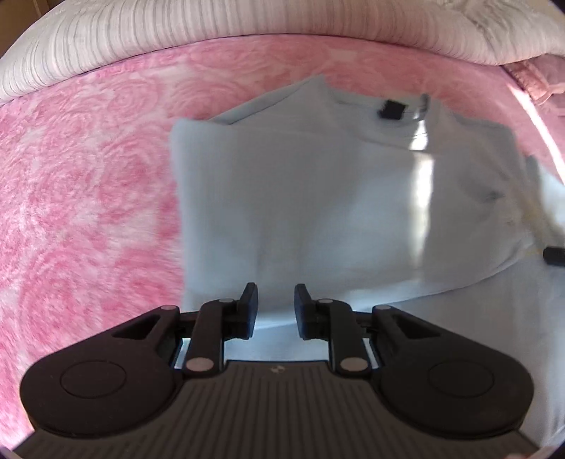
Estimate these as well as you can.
Question: How far apart, point to point, are the surface at 466,304 and the pink blanket at 88,198 in inches?
Answer: 14.4 in.

Question: Tell me: the surface at 112,125 or the pink blanket at 88,198, which is nearer the camera?
Answer: The pink blanket at 88,198.

Question: What distance separates the surface at 338,361 from the camera in inches?
Answer: 2.5 in.

Question: The surface at 53,232 farther than the surface at 134,342 by in inches?
Answer: 5.4 in.

Question: Which is closer to the camera if you compare the surface at 435,154 and the surface at 466,304?
Answer: The surface at 466,304.

Question: Distance, the surface at 112,125 to the surface at 134,342 in inches?
Answer: 12.5 in.

Question: What distance is the surface at 211,6 from the camera at in inches?
Answer: 12.2 in.

Question: For the log: distance between the surface at 338,361 and the surface at 211,6 in inches?
Answer: 19.0 in.

